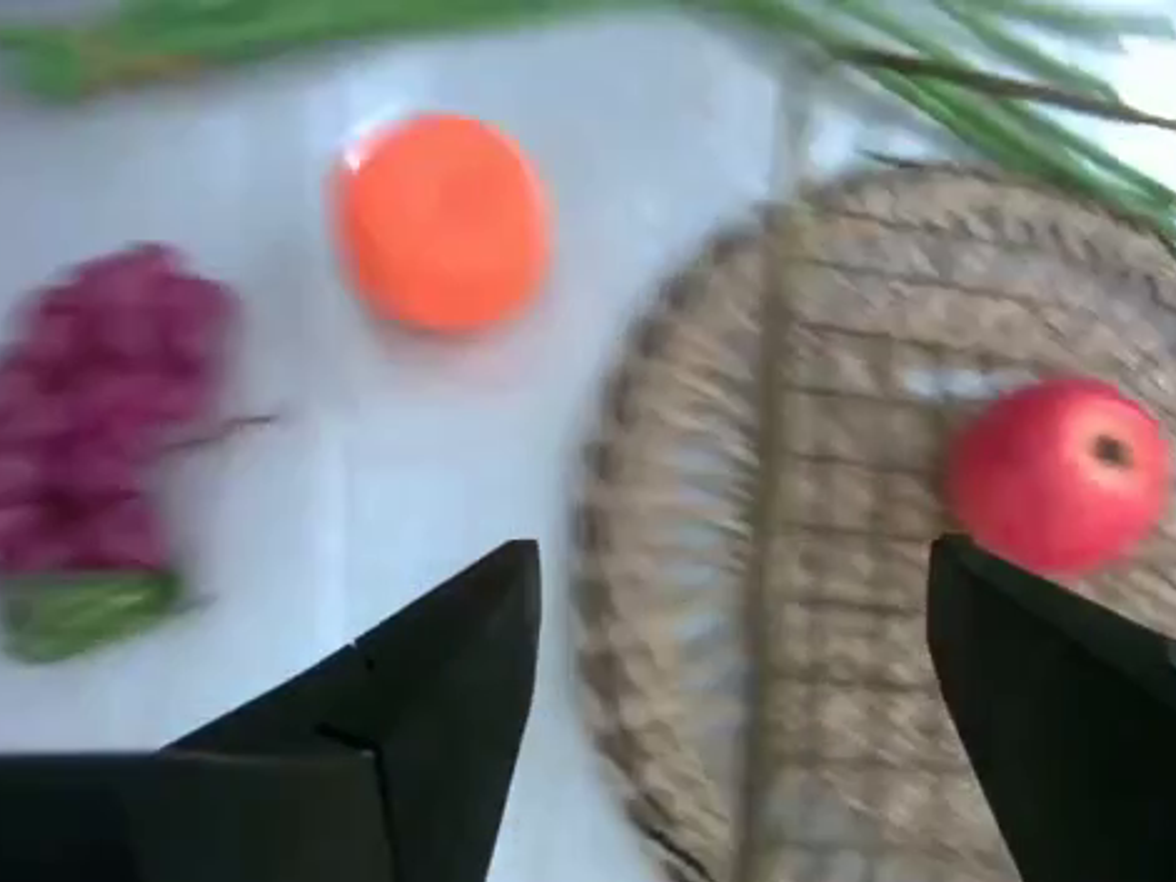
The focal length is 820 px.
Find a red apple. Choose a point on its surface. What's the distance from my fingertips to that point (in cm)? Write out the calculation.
Where the fingertips would meet: at (751, 582), depth: about 10.9 cm
Red apple: at (1059, 458), depth: about 27.0 cm
Forward = object depth - fingertip depth = 27.0 - 10.9 = 16.1 cm
Right of the fingertips: about 11.9 cm
Down from the fingertips: about -1.3 cm
Straight-line distance = sqrt(forward^2 + right^2 + down^2) = sqrt(16.1^2 + 11.9^2 + (-1.3)^2) = 20.1 cm
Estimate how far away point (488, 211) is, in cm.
26.9
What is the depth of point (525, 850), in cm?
26.8
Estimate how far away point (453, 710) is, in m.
0.073
